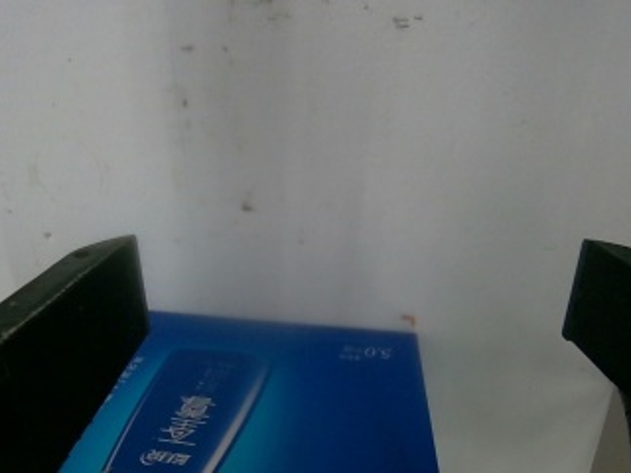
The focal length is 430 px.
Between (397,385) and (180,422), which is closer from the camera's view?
(180,422)

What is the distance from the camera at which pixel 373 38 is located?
9.43 inches

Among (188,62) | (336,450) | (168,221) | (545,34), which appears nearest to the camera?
(336,450)

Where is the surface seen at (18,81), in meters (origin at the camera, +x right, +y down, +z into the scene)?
(-0.193, -0.101, 0.272)

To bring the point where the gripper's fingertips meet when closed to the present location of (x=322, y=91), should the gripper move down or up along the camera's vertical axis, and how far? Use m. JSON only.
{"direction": "up", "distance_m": 0.092}

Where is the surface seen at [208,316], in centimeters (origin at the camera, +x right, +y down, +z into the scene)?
(-7.9, 5.9, 31.2)

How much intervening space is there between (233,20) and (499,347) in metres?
0.271

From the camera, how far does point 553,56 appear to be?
23.2cm

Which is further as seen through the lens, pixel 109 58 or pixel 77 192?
pixel 77 192

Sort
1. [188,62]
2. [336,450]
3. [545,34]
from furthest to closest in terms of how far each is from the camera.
[188,62] > [545,34] > [336,450]

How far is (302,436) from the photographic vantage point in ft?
0.685

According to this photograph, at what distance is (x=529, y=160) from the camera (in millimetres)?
252

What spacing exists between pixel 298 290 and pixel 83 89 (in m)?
0.192

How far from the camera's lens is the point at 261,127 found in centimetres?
26.3

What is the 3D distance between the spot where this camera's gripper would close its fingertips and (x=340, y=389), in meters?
0.151

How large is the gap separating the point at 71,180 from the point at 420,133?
9.23 inches

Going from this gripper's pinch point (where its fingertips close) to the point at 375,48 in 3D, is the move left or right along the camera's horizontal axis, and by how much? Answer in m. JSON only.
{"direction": "right", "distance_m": 0.025}

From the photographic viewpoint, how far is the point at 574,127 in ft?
0.797

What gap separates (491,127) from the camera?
0.248 m

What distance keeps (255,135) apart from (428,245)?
13.0 centimetres

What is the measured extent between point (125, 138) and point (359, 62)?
157 millimetres

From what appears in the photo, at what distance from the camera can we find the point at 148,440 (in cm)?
20.3

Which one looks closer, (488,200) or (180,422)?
(180,422)

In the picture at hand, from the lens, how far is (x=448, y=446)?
1.068 ft

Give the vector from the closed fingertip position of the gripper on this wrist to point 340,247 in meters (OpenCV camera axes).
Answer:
(0.007, 0.001, 0.170)

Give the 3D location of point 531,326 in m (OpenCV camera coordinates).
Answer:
(0.144, 0.060, 0.286)

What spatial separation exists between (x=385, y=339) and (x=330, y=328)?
39 millimetres
